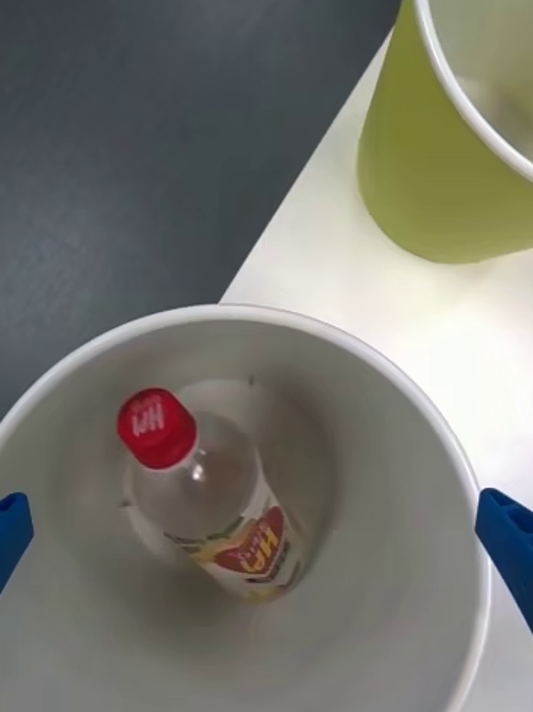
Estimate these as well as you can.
1. Camera-to-plastic bottle located at [212, 502] range? (in millimetres) Just the number.
291
2. Distance of point [135, 668] from the lens? (in millimetres) Just the number.
315
3. Find the difference in distance from the camera, point [235, 209] versus point [286, 665]. (in millimetres) Just the number.
879
4. Which is closer to where the photo was taken from, point [267, 324] or point [280, 385]?
point [267, 324]
5. Let me know the depth of point [491, 370]. (in millimetres) Just the number.
477
6. What is the direct line distance between point [267, 324] and the plastic bottle located at [212, 502]? (in millimetres) Just the number.
103
7. How distant is point [286, 665] from point [135, 668]? (in millimetres) Just the number.
83
